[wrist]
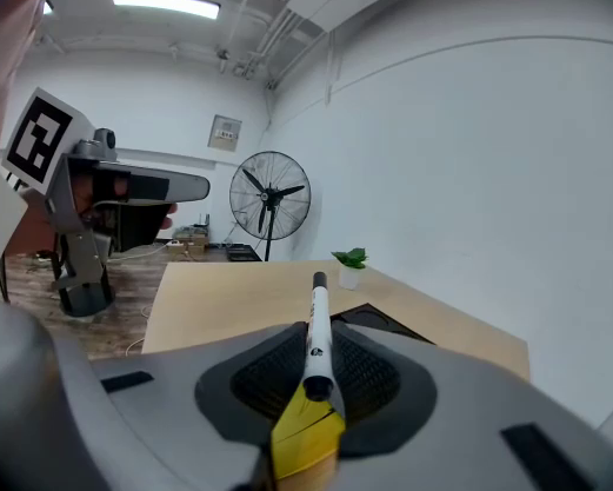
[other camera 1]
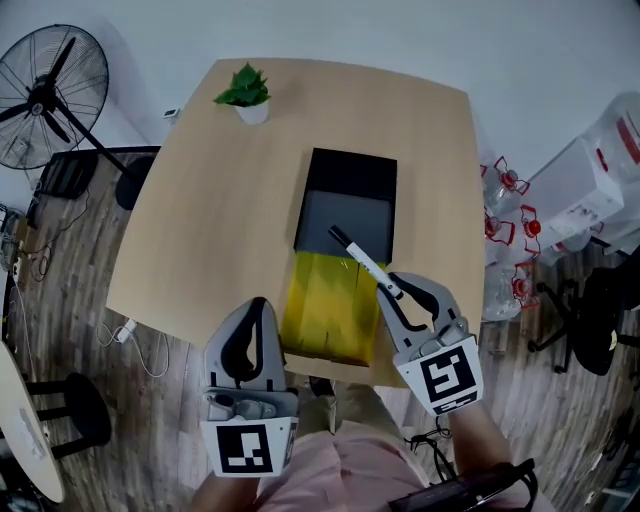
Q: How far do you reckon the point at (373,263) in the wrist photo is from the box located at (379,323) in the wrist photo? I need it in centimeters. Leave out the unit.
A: 67.2
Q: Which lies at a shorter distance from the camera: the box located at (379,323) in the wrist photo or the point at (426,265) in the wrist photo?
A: box located at (379,323) in the wrist photo
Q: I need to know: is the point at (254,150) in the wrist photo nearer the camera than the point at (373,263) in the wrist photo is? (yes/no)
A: no
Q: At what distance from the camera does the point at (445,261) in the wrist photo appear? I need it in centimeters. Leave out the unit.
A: 65.4
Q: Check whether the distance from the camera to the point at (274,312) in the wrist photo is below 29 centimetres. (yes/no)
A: no
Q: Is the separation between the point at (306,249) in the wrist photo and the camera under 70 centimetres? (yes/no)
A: no
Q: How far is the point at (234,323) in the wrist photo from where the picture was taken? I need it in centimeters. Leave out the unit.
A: 40.3
